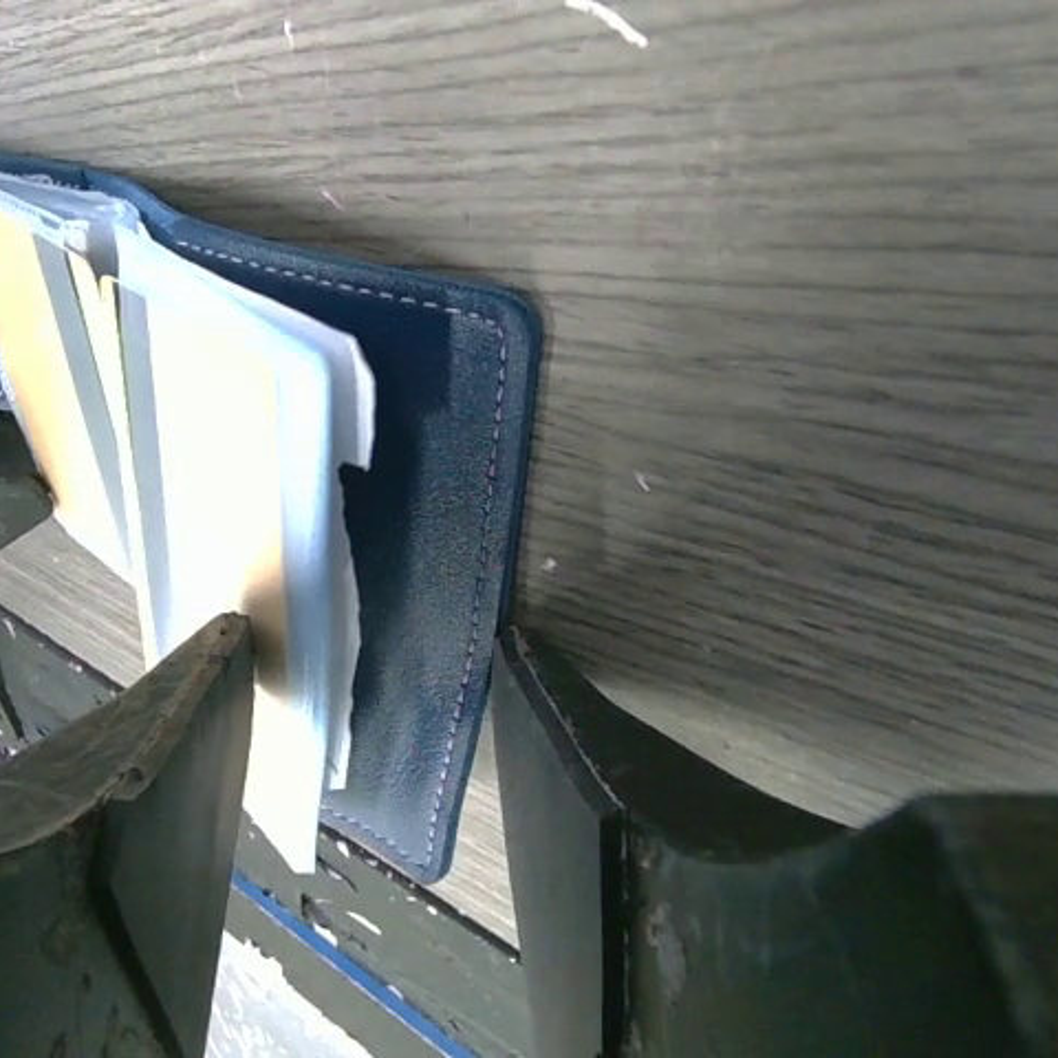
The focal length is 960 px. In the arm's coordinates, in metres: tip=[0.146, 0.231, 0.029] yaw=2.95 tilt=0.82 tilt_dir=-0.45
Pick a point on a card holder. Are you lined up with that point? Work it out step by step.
Card holder: at (446, 331)
Spot straight below the gripper: (371, 640)
Error right in the picture: about 0.002 m
Error up in the picture: about 0.050 m
Picture right, in the arm's axes = (cos(yaw), sin(yaw)) = (cos(2.95), sin(2.95)) = (-0.982, 0.190)
Picture up, in the arm's axes = (-sin(yaw), cos(yaw)) = (-0.190, -0.982)
Move = error right * picture right + error up * picture up = 0.002 * (-0.982, 0.190) + 0.050 * (-0.190, -0.982) = (-0.011, -0.049) m
Target = tip + move = (0.146, 0.231) + (-0.011, -0.049) = (0.135, 0.182) m
Length of the move = sqrt((-0.011)^2 + (-0.049)^2) = 0.050 m
Lined up (within 0.02 m)? 0.050 >= 0.02, so no
